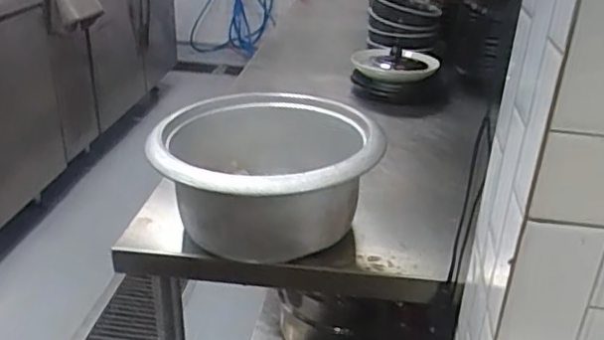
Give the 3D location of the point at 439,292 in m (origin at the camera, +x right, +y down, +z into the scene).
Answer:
(0.163, 0.145, 0.700)

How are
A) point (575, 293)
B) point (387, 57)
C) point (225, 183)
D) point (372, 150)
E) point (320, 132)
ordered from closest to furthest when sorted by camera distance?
point (575, 293) < point (225, 183) < point (372, 150) < point (320, 132) < point (387, 57)

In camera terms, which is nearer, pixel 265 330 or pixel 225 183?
pixel 225 183

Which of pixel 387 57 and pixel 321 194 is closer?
pixel 321 194

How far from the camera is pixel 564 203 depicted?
17.16 inches

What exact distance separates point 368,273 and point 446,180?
29.6cm

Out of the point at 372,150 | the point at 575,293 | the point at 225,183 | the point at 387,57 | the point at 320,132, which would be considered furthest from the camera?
the point at 387,57

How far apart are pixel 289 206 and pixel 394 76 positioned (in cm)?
71.5

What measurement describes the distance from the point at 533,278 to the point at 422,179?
502 mm

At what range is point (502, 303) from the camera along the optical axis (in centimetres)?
49.9

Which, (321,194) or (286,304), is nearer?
(321,194)

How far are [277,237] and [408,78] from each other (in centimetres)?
70.6

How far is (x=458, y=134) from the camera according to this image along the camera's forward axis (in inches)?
43.65

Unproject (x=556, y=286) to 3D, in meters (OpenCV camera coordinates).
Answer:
(0.204, 0.093, 0.474)

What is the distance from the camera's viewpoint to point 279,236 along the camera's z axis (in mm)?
703

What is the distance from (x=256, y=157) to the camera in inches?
38.19

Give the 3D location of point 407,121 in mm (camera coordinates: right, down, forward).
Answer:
(219, -100, 1225)

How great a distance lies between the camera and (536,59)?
0.471m

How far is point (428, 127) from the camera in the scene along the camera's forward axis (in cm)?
116.8

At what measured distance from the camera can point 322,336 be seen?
144.1cm

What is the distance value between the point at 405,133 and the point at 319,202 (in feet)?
1.850

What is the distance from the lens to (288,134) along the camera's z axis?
2.990 feet

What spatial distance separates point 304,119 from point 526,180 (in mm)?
451
